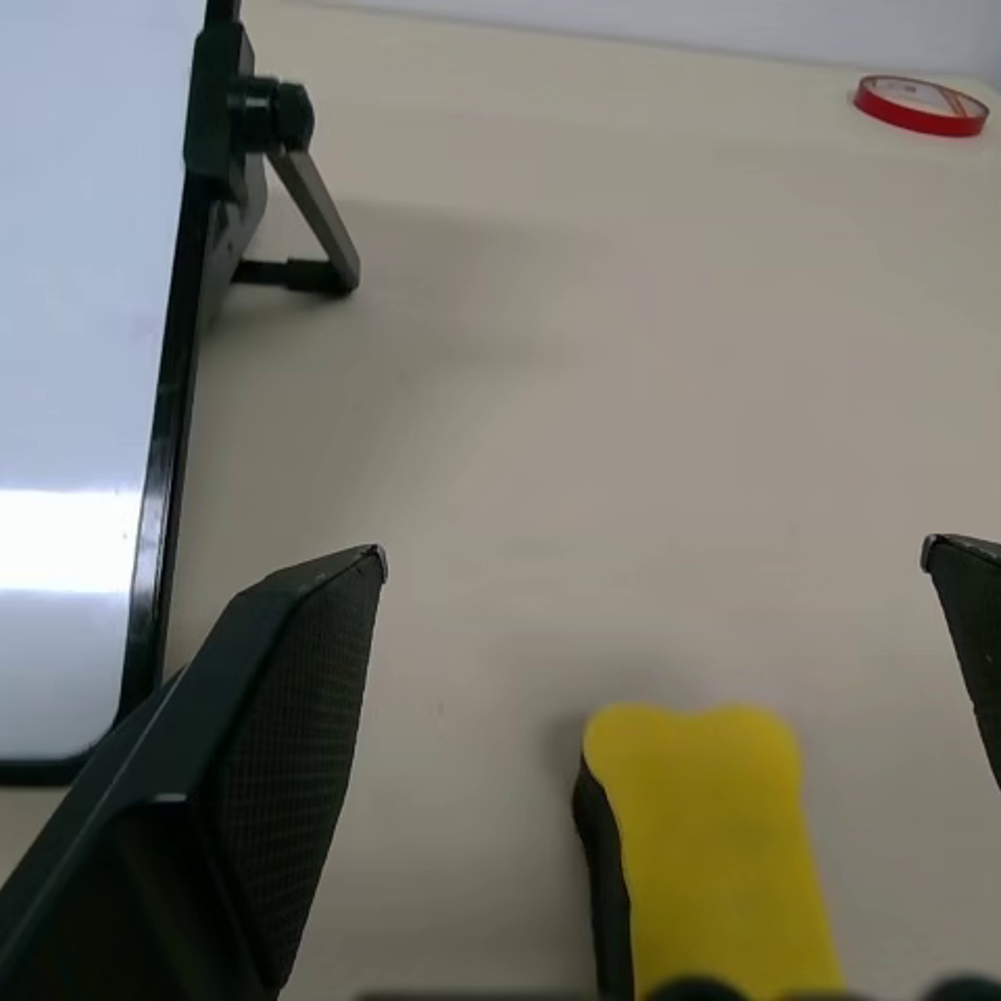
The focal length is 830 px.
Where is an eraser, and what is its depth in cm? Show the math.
Location: (714, 845)
Opposite edges: (589, 869), (808, 838)
Size in the image = √((808 − 589)² + (869 − 838)²) = 221 px
Real size ≈ 3.8 cm
Distance = focal length × real size ÷ size in the image = 830 × 3.8 ÷ 221 = 14.3 cm
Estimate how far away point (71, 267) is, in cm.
15.6
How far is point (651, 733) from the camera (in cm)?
15.1
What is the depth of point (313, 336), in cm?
24.2
